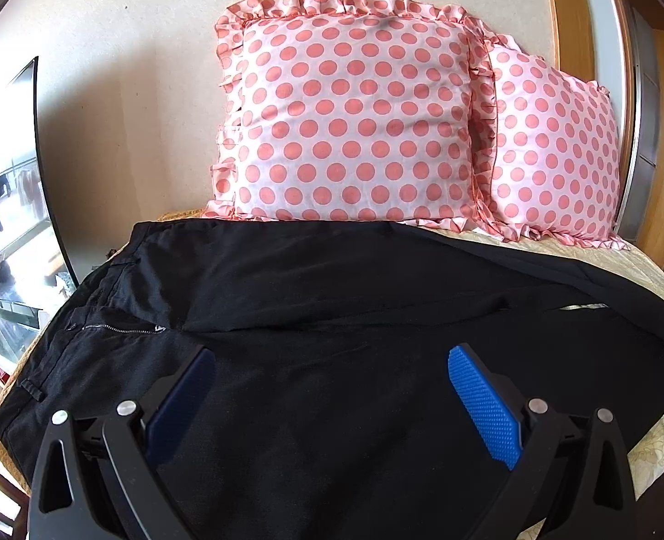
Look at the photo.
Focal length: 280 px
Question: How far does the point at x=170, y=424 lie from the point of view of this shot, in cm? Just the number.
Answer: 6.6

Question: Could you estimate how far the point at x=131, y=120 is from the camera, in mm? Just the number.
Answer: 461

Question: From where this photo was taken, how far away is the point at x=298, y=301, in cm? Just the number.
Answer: 24.7

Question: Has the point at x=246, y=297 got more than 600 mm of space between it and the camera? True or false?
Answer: False.

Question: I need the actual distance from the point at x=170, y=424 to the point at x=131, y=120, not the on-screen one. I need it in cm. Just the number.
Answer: 69.8

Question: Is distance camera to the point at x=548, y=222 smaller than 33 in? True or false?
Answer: True.

